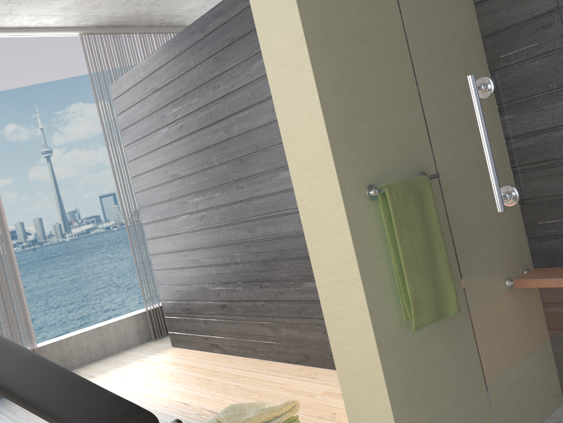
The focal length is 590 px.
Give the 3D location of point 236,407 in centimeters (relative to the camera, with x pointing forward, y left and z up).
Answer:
(251, 19, -83)

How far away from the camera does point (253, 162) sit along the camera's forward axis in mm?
3411

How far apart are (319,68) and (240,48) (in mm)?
1756

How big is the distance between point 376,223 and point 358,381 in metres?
0.47

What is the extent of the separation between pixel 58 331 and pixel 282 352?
32080 millimetres

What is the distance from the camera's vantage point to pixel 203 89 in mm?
3658

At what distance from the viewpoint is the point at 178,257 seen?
4.36 meters

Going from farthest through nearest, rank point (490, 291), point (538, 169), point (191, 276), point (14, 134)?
point (14, 134) → point (191, 276) → point (490, 291) → point (538, 169)

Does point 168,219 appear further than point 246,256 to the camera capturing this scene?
Yes

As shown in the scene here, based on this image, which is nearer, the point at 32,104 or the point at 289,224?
the point at 289,224

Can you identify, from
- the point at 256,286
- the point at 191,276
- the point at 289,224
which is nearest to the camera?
the point at 289,224

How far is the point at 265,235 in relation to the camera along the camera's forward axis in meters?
3.47

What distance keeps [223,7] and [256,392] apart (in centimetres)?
214

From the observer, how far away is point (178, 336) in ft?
15.2

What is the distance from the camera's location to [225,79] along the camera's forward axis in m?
3.46

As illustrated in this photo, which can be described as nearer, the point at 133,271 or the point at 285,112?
the point at 285,112

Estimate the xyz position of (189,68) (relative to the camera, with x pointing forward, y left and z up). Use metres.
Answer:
(3.74, 0.59, 0.90)

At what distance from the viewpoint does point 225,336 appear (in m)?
4.08

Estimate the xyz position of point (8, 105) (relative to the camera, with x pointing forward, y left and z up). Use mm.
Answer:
(32265, 14889, 5770)

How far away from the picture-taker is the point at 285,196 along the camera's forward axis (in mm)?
3247

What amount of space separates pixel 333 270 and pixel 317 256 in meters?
0.07

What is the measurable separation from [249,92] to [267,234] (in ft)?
2.68

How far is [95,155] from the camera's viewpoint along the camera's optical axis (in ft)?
108
